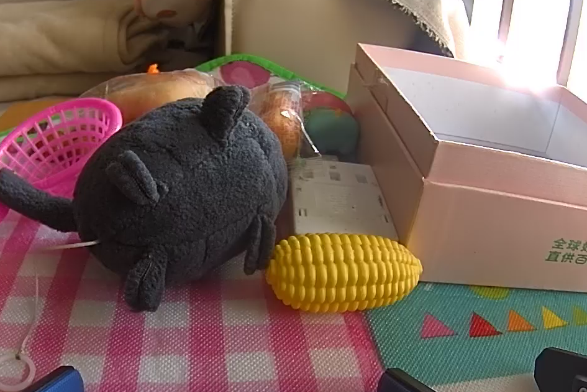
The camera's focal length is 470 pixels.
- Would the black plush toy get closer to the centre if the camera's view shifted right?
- no
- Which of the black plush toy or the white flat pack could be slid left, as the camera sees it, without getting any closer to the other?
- the black plush toy
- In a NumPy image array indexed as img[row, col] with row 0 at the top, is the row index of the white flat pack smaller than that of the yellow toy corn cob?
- yes
